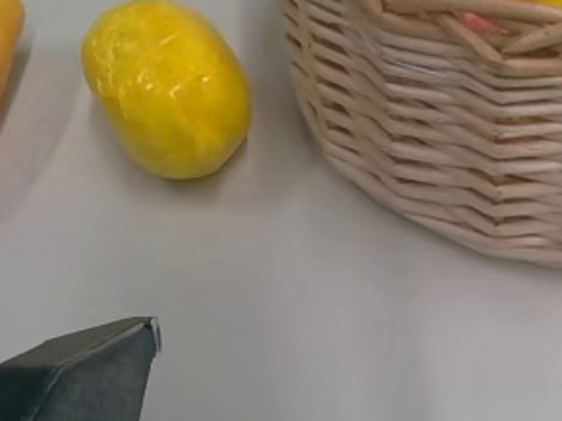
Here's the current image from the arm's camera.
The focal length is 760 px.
Prompt: If the hand sits mid-frame, which side of it, left or right, has more room to spare because of the lemon?
Response: right

Prompt: Would the basket at (543, 149) be on the right or left hand side of a person looking over the camera's shoulder?
Response: right

Prompt: If the image were rotated 180 degrees, which side would the lemon be on, right or left?
Response: right

Prompt: To find the basket at (543, 149) in a copy of this photo rotated 180 degrees, should you look on the left or right?
Response: left

